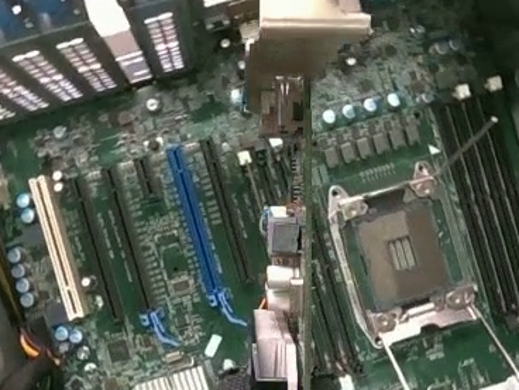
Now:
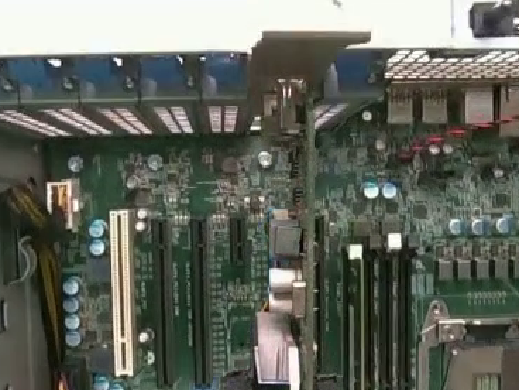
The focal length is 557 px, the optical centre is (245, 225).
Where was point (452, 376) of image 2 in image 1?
[366, 248]
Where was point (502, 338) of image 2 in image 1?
[401, 203]
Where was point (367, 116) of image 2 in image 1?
[225, 43]
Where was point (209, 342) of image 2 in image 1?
[145, 274]
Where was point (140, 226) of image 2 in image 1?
[58, 187]
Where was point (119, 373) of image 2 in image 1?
[71, 317]
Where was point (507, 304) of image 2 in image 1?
[397, 174]
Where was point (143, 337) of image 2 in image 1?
[85, 281]
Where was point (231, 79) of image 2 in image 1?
[57, 9]
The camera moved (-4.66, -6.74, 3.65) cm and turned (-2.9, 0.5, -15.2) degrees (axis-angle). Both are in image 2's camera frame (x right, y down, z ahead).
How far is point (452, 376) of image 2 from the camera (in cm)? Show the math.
In image 1: (366, 248)
Lens distortion: small
Without the rotation = (366, 248) rotated by (2.9, -0.5, 15.2) degrees = (354, 250)
Parallax in y = 250 - 376 = -126 px
Pixels from centre = 250 - 225 = 25 px
Depth = (focal length · move down - pixels from centre · move ahead) / parallax = (557 · (-6.74) - 25 · 3.65) / (-126) = (-3754.18 - 91.25) / (-126) = -3845.43 / (-126) = 30.5 cm
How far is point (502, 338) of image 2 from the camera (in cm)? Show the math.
In image 1: (401, 203)
Lens distortion: small
Without the rotation = (401, 203) rotated by (2.9, -0.5, 15.2) degrees = (400, 216)
Parallax in y = 216 - 338 = -122 px
Pixels from centre = 216 - 225 = -9 px
Depth = (focal length · move down - pixels from centre · move ahead) / parallax = (557 · (-6.74) - (-9) · 3.65) / (-122) = (-3754.18 - (-32.85)) / (-122) = -3721.33 / (-122) = 30.5 cm
